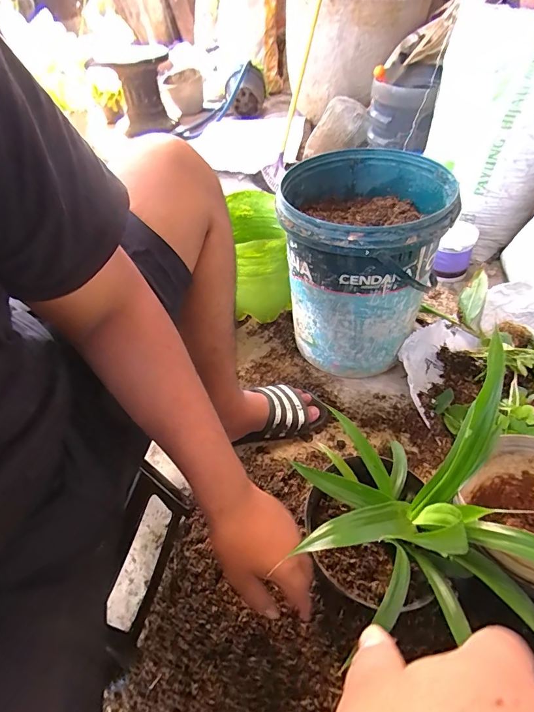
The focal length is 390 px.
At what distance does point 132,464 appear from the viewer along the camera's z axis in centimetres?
45.0

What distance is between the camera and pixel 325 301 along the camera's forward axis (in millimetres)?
717

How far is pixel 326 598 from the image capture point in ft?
1.80

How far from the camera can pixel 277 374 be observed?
0.88m

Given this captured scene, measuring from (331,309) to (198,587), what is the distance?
19.30 inches

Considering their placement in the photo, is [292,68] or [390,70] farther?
[292,68]

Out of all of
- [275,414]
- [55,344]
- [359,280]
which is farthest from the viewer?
[275,414]

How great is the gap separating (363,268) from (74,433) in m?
0.47

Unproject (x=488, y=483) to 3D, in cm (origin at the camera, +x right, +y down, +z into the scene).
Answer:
(31.2, 17.9, 55.5)

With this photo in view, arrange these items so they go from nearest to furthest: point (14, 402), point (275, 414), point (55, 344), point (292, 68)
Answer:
point (14, 402), point (55, 344), point (275, 414), point (292, 68)

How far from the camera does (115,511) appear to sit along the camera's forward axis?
1.302 ft

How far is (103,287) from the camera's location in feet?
1.14

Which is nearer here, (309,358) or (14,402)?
(14,402)

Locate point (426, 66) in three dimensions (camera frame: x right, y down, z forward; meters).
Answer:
(0.505, -0.917, 1.199)

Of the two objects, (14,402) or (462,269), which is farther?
(462,269)

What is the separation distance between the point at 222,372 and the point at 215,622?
0.34 metres

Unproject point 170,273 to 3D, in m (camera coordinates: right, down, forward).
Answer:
(-0.120, -0.104, 0.484)

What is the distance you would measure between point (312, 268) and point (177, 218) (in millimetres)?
273

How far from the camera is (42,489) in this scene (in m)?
0.33

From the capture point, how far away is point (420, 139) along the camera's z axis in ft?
3.93

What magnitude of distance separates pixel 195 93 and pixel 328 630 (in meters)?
2.48

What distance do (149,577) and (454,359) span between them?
2.279ft

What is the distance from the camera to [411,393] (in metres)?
0.81
